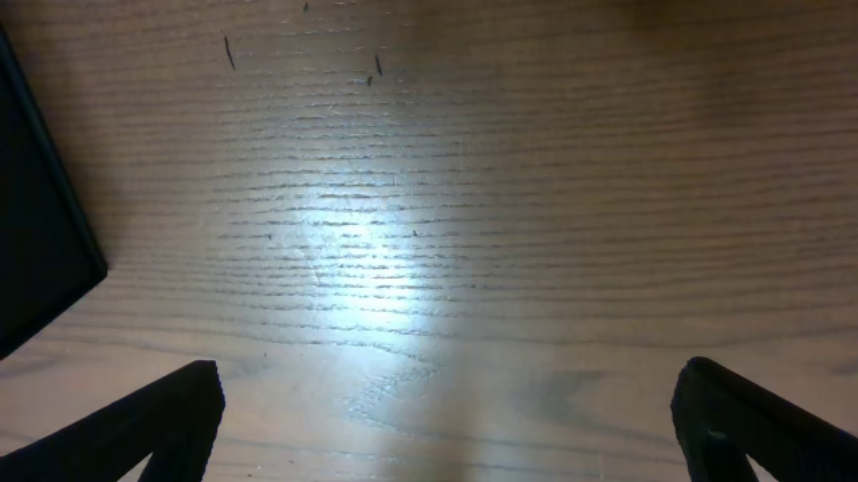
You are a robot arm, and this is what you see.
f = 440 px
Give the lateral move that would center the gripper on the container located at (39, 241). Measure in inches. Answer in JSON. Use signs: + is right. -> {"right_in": -5.7}
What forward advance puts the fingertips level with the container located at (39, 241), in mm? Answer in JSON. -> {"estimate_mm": 74}
